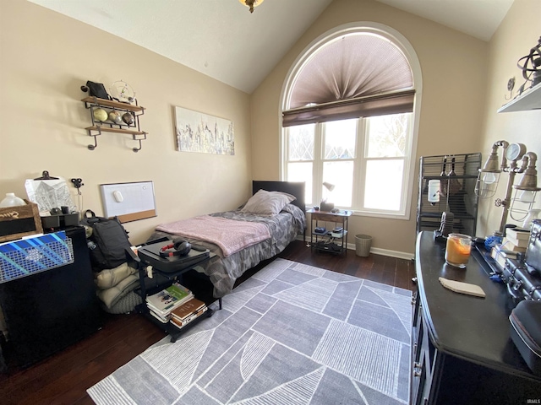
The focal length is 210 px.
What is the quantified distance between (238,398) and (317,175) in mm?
3001

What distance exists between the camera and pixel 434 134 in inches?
103

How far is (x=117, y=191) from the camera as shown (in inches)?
88.5

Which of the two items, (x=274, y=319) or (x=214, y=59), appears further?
(x=214, y=59)

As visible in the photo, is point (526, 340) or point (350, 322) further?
point (350, 322)

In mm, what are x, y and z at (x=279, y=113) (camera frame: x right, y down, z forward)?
(152, -1530, 3662)

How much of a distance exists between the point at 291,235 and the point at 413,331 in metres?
1.88

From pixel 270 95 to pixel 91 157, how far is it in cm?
280

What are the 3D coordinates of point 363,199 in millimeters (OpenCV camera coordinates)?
(1415, -45, 3262)

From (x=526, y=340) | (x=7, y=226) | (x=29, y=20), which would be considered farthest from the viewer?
(x=29, y=20)

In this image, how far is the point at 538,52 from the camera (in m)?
1.05

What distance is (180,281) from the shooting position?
212 centimetres

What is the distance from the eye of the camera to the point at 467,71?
2.36 m

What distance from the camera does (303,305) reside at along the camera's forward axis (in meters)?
2.03

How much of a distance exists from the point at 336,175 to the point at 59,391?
355 cm

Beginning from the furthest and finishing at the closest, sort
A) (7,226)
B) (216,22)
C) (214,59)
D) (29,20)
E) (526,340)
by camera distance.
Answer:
(214,59) → (216,22) → (29,20) → (7,226) → (526,340)

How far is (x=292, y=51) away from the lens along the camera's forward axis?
11.2 feet

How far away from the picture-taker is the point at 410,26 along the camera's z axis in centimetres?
260

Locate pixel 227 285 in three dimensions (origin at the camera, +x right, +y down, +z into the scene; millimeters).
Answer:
(-400, 781, 2002)

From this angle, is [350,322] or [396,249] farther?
[396,249]

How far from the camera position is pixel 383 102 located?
9.47 feet

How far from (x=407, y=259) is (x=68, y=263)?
144 inches

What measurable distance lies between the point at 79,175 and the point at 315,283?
2.60 metres
